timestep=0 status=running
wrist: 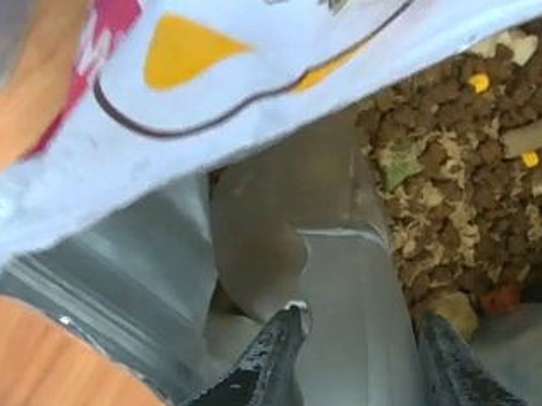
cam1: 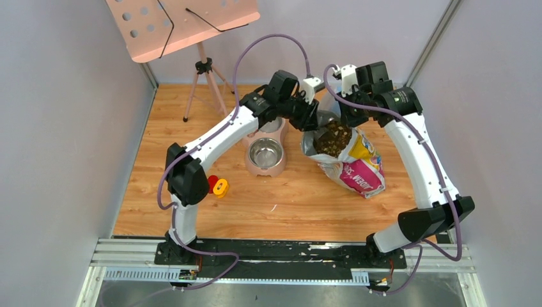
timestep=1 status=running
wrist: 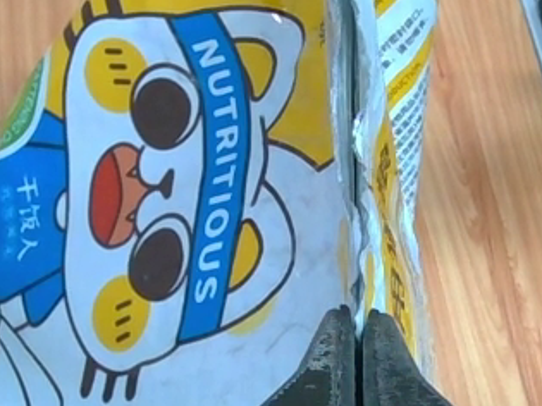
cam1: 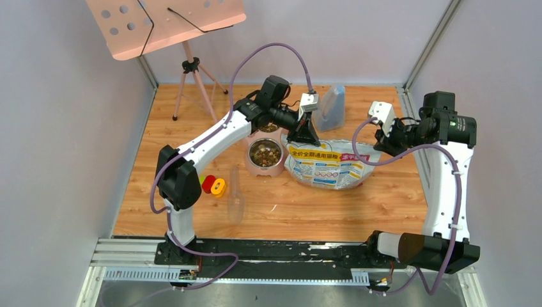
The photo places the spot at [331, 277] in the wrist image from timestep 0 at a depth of 15.9 cm.
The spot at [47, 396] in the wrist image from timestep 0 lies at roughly 35.0 cm from the camera.
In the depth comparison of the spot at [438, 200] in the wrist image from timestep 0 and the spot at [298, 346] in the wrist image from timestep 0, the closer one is the spot at [298, 346] in the wrist image from timestep 0.
